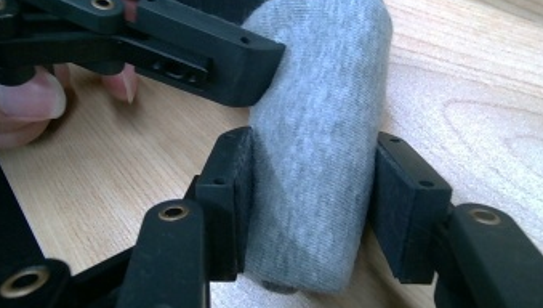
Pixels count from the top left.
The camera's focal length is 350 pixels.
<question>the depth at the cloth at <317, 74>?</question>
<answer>Estimated at 8.3 cm.</answer>
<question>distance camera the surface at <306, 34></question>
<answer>8.6 cm.</answer>
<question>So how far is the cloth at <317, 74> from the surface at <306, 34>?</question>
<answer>Approximately 1.1 cm.</answer>
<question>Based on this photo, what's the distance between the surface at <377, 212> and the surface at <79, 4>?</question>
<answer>Around 8.5 cm, point to point.</answer>
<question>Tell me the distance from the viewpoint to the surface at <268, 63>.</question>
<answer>Around 8.9 cm.</answer>
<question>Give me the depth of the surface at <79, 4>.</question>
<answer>Looks like 8.1 cm.</answer>
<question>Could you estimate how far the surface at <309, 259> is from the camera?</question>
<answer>Depth: 7.3 cm.</answer>
